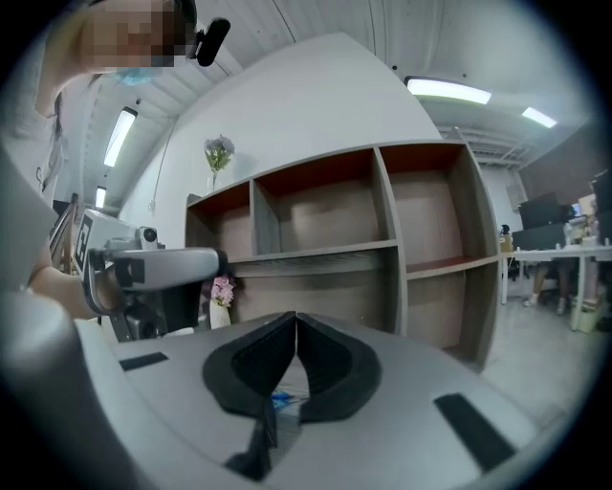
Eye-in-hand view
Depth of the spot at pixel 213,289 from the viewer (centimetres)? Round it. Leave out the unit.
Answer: 44
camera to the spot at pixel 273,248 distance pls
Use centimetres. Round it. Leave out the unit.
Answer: 41
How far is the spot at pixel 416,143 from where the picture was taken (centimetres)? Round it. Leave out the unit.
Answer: 23
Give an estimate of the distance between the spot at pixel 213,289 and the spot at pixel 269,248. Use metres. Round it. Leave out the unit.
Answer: 0.26
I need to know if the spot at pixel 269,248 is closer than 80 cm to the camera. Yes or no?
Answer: Yes
